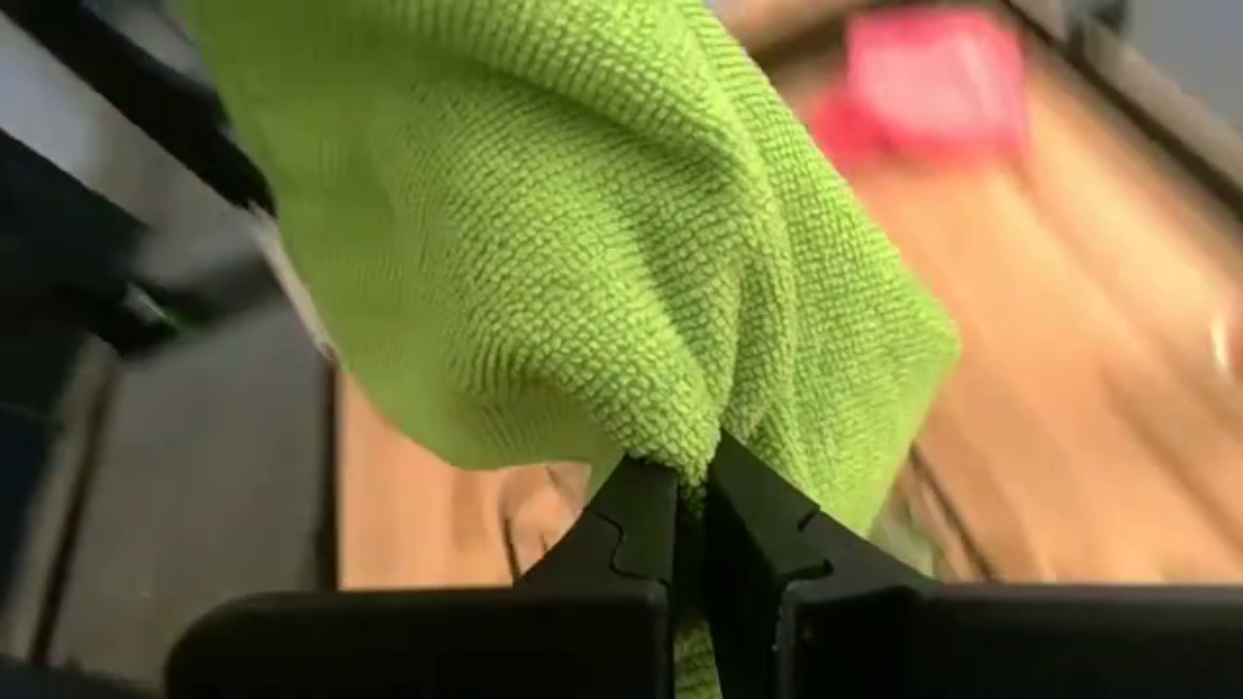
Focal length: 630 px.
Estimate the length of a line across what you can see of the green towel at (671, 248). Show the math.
Real size ≈ 14.3 cm
Edges: (272, 184), (920, 288)
Size in the image = √((920 - 272)² + (288 - 184)²) = 656 px
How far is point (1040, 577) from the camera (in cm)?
38.0
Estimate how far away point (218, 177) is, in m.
0.564
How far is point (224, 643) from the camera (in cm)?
3.6
